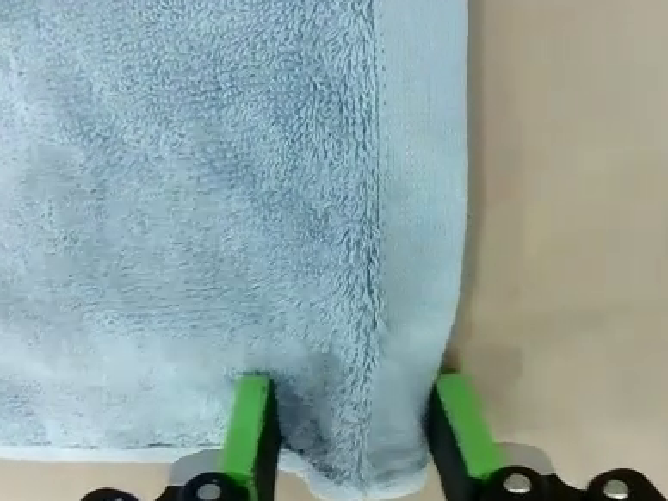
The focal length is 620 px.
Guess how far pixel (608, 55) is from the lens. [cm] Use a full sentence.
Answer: In this image, the depth of pixel (608, 55) is roughly 12.0 cm.
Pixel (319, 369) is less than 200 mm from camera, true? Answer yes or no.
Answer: Yes
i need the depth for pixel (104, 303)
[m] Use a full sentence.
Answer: Pixel (104, 303) is at a depth of 0.149 m.
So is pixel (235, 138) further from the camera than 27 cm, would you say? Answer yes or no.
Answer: No
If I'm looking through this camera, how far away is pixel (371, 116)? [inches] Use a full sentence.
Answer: The range from the camera to pixel (371, 116) is 5.0 in.
